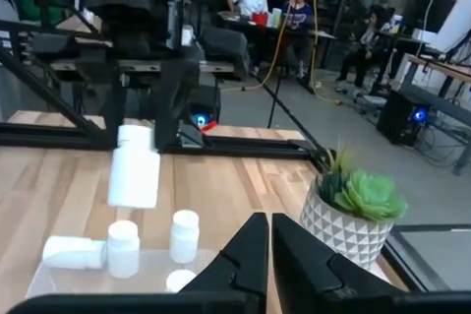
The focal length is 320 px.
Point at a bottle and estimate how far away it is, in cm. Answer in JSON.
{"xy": [185, 226], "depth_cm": 44.0}
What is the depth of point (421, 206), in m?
2.485
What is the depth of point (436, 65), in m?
3.310
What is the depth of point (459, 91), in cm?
325.6
